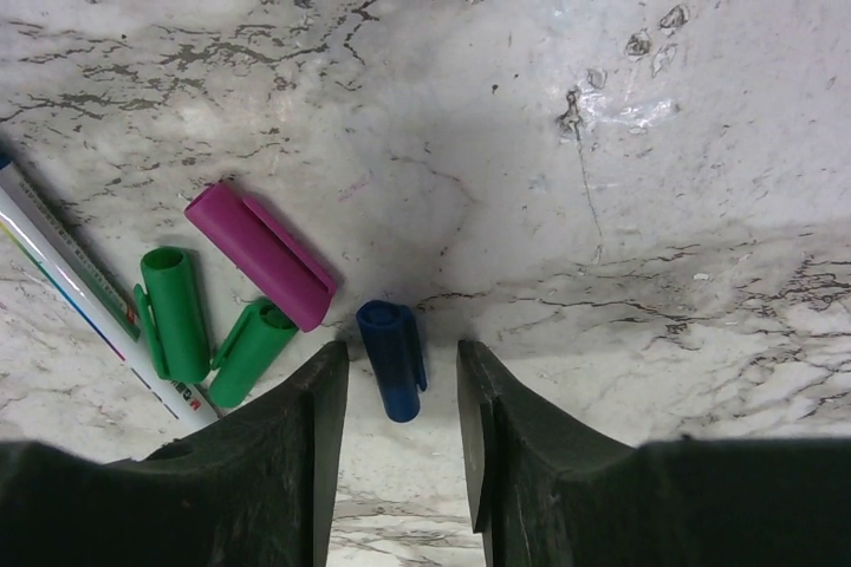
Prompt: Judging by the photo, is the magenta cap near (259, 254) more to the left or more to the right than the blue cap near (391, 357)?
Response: left

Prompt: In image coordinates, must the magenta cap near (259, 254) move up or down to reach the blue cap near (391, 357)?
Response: down

